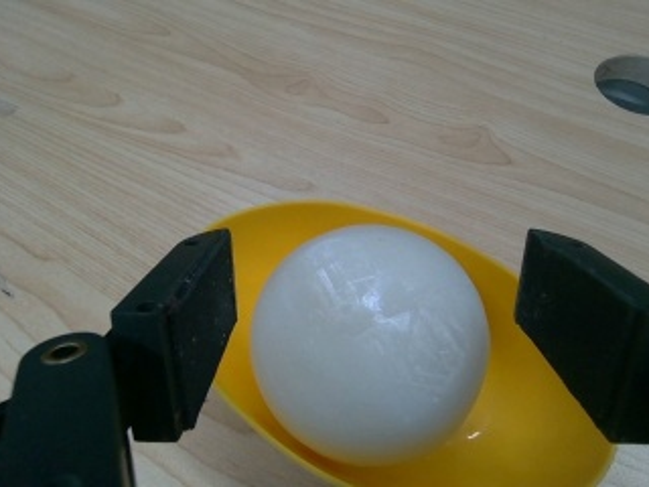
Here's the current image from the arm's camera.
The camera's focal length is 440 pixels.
depth to the glossy white ball seen at column 368, row 339: 11.1 centimeters
the shallow yellow bowl seen at column 274, row 232 depth estimate: 14.8 centimeters
farther object (the point at column 232, row 419 | the point at column 211, row 187): the point at column 211, row 187
how much farther the point at column 74, row 258 is than the point at column 254, row 372: 8.8 centimeters
